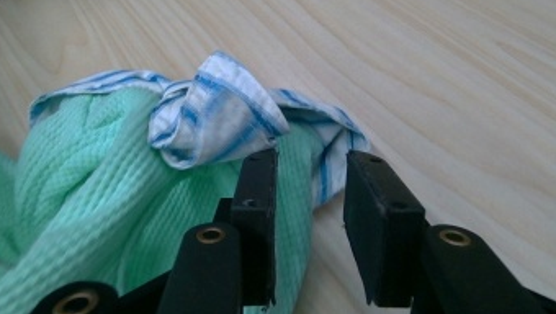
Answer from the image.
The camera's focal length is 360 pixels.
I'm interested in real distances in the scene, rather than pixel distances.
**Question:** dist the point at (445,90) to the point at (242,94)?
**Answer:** From the point at (445,90) to the point at (242,94) it is 11.0 centimeters.

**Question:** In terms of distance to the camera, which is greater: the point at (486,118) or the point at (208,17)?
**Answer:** Comparing the point at (208,17) and the point at (486,118), the more distant object is the point at (208,17).

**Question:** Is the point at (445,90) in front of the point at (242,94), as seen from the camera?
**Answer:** no

